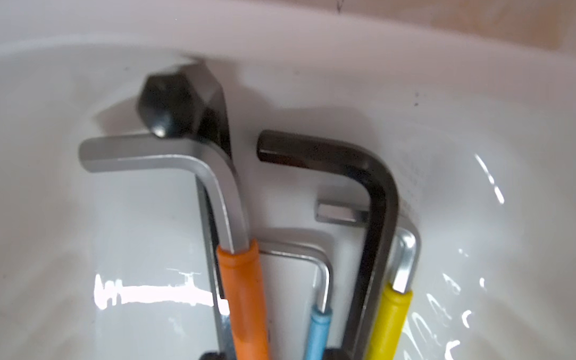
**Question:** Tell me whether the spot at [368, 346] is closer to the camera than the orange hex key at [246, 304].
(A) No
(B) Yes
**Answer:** (A) No

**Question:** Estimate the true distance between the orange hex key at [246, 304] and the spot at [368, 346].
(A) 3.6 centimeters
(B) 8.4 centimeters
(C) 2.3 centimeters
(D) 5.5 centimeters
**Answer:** (D) 5.5 centimeters

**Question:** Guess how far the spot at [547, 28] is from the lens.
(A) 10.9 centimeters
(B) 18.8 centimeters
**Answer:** (A) 10.9 centimeters

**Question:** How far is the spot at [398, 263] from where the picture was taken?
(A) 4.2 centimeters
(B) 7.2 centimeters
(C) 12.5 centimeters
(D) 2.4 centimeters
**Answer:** (C) 12.5 centimeters

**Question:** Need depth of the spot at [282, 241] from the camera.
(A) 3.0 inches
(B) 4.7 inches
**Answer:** (B) 4.7 inches

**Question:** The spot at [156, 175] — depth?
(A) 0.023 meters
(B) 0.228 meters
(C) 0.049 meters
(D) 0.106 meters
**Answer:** (D) 0.106 meters

